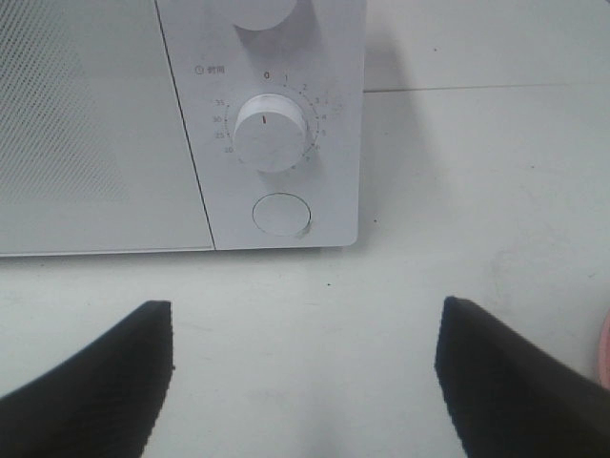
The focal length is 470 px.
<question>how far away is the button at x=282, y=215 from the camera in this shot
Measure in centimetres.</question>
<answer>28.9 centimetres from the camera.</answer>
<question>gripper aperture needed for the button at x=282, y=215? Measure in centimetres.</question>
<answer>About 3.5 centimetres, judging by the image.</answer>
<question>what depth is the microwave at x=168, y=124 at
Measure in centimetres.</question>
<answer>About 25.1 centimetres from the camera.</answer>
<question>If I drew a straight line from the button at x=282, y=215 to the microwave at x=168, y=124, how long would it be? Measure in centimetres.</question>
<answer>Best guess: 8.5 centimetres.</answer>
